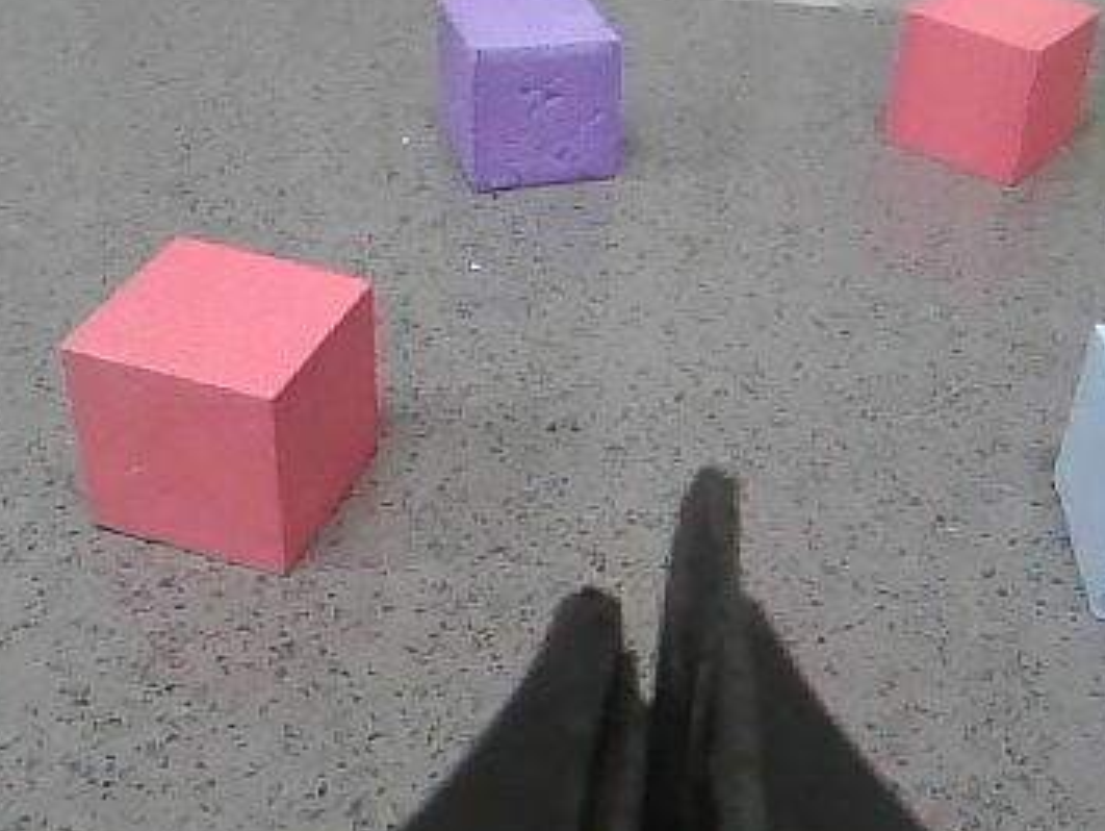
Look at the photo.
Q: I'd like to know the width of the pink cube located at (220, 379). Report lengths in millimetres. Digits only.
A: 91
